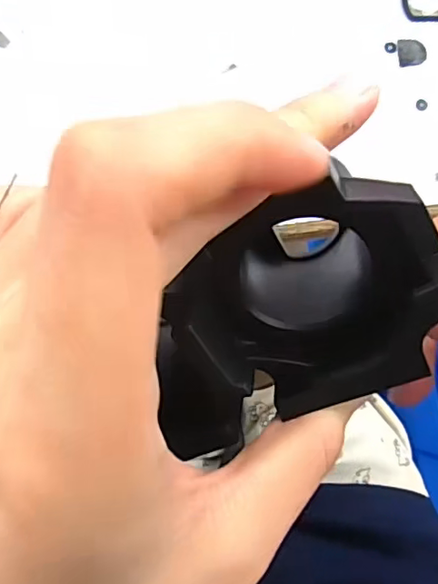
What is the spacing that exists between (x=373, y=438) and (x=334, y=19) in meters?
0.24

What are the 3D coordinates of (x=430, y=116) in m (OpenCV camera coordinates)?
(0.080, -0.066, 0.207)

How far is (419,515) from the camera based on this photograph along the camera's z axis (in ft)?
1.12

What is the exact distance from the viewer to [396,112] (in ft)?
0.68

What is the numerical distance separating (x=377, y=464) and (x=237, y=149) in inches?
12.40

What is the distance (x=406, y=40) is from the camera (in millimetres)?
208

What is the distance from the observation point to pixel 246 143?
0.07 meters

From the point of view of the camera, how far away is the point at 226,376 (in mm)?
113

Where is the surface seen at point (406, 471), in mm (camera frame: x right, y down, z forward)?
(122, 117, 358)

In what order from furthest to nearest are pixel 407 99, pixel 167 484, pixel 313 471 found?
pixel 407 99 > pixel 313 471 > pixel 167 484

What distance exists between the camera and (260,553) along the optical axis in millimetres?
102

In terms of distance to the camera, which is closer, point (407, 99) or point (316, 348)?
point (316, 348)

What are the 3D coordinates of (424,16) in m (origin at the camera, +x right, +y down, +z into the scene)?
(0.080, -0.107, 0.211)

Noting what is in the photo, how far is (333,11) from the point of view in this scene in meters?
0.21

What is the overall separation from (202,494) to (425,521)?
0.30 m

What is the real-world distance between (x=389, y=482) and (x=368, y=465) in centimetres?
2.3

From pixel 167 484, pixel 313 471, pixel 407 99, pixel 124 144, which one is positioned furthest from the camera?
pixel 407 99

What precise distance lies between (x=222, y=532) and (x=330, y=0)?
197 millimetres

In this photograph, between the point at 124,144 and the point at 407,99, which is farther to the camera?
the point at 407,99

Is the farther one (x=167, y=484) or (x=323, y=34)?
(x=323, y=34)

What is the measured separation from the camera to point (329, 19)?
8.24 inches

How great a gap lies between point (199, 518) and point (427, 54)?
19.2cm

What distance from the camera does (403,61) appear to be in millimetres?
208
